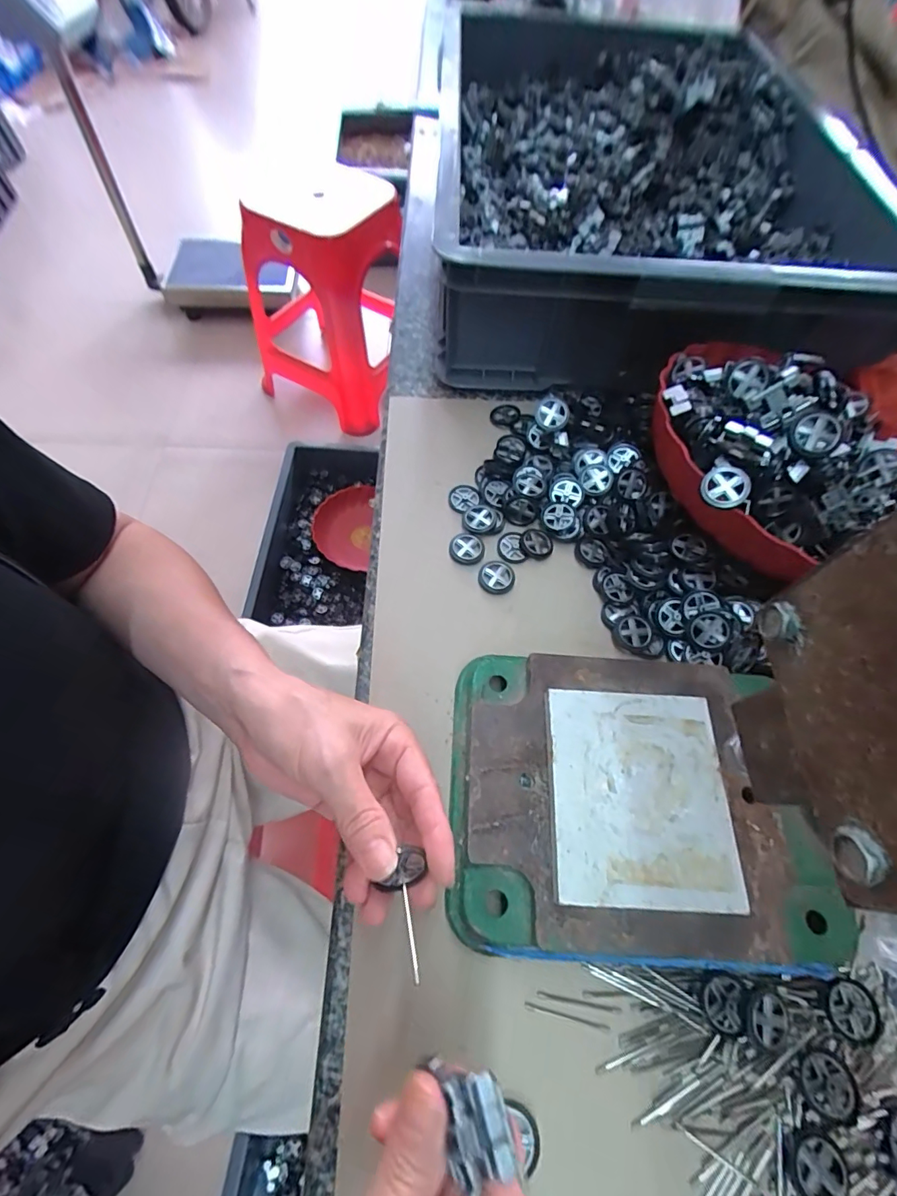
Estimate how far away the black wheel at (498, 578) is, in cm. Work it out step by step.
Opposite edges: (477, 577), (515, 577)
True size ≈ 2.9 cm
Size in pixels = 515 - 477 = 38 px
Focal length ≈ 480 px
Distance from the camera = focal length × true size / size in pixels = 480 × 2.9 / 38 = 36.6 cm
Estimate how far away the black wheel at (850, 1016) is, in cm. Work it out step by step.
Opposite edges: (854, 979), (854, 1045)
True size ≈ 3.4 cm
Size in pixels = 1045 - 979 = 66 px
Distance from the camera = focal length × true size / size in pixels = 480 × 3.4 / 66 = 24.7 cm
